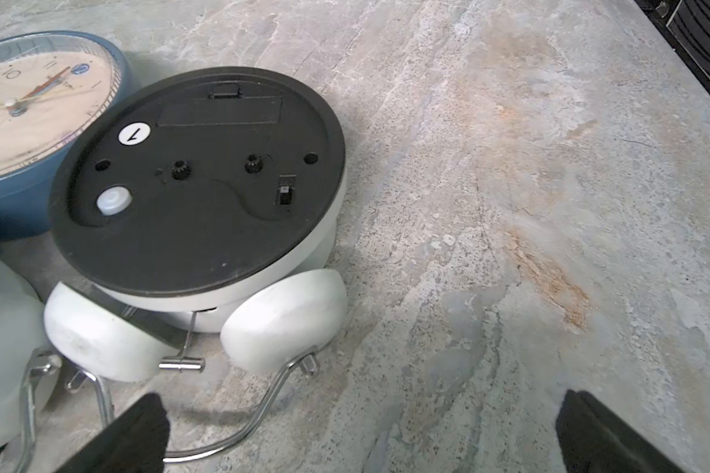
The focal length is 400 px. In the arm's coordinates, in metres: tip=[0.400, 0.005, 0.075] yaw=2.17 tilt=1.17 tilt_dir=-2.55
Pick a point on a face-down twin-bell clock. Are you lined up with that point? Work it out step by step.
Face-down twin-bell clock: at (203, 182)
Spot straight below the gripper: (353, 465)
Offset right in the image ≈ -0.064 m
Offset up in the image ≈ 0.086 m
Image right, in the arm's axes = (cos(yaw), sin(yaw)) = (cos(2.17), sin(2.17)) = (-0.564, 0.826)
Image up, in the arm's axes = (-sin(yaw), cos(yaw)) = (-0.826, -0.564)
Move = offset right × image right + offset up × image up = -0.064 × (-0.564, 0.826) + 0.086 × (-0.826, -0.564) = (-0.035, -0.101) m
Target = tip + move = (0.400, 0.005) + (-0.035, -0.101) = (0.365, -0.096) m
Distance to move = √((-0.035)² + (-0.101)²) = 0.107 m
Lined up (within 0.02 m)? 0.107 ≥ 0.02, so no
